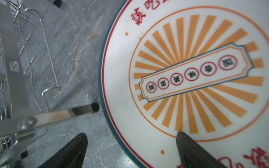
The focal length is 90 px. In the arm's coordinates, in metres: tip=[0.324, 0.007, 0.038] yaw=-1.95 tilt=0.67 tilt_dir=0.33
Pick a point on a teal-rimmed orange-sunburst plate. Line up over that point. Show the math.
Teal-rimmed orange-sunburst plate: at (189, 73)
Going straight down, the gripper lands at: (139, 127)
Error right in the image ≈ 0.054 m
Error up in the image ≈ 0.060 m
Image right, in the arm's axes = (cos(yaw), sin(yaw)) = (cos(-1.95), sin(-1.95)) = (-0.370, -0.929)
Image up, in the arm's axes = (-sin(yaw), cos(yaw)) = (0.929, -0.370)
Move = error right × image right + error up × image up = 0.054 × (-0.370, -0.929) + 0.060 × (0.929, -0.370) = (0.036, -0.072) m
New position = tip + move = (0.324, 0.007) + (0.036, -0.072) = (0.360, -0.065) m
Length of the move = √(0.036² + (-0.072)²) = 0.080 m
Lined up already (within 0.02 m)? 0.080 ≥ 0.02, so no
